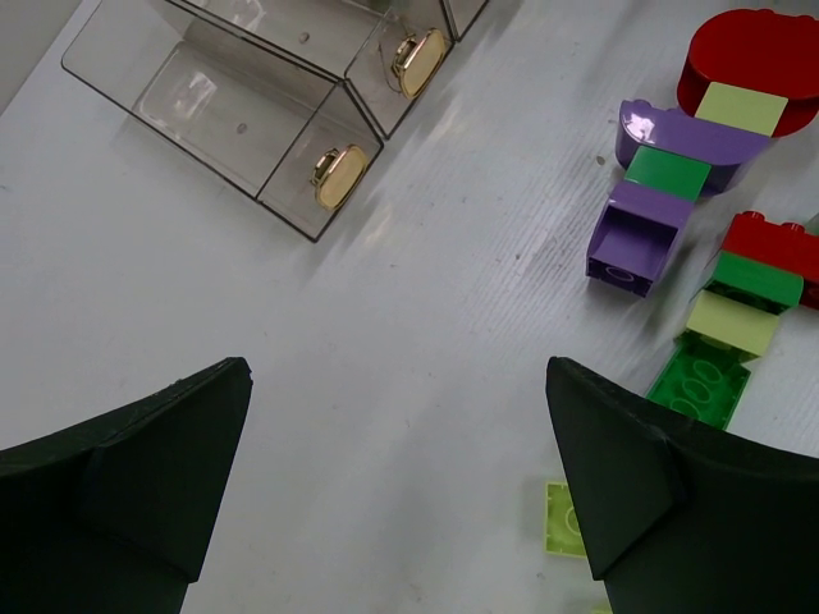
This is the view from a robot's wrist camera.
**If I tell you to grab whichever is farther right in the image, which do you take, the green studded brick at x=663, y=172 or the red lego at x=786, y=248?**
the red lego

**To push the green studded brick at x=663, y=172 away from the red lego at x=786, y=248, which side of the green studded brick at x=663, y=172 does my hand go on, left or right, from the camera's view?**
right

